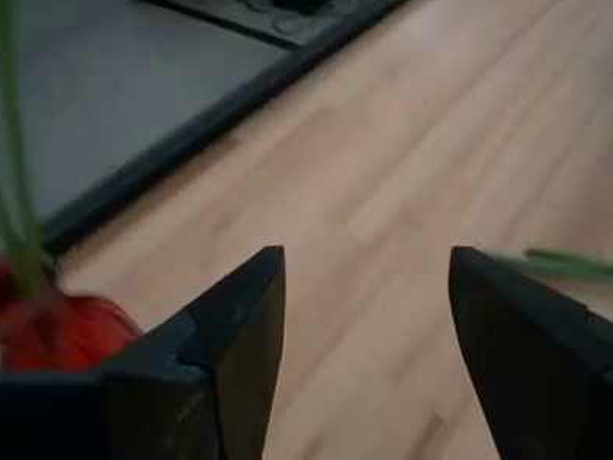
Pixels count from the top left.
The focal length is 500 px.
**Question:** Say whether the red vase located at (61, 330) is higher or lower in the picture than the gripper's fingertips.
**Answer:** Lower

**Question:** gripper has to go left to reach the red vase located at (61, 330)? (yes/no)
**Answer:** Yes

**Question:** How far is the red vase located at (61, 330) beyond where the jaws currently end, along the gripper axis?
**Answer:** 63 millimetres

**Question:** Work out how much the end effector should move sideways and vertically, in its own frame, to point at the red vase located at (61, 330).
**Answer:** 112 millimetres left, 62 millimetres down

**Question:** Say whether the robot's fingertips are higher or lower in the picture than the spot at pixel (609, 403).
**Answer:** Higher

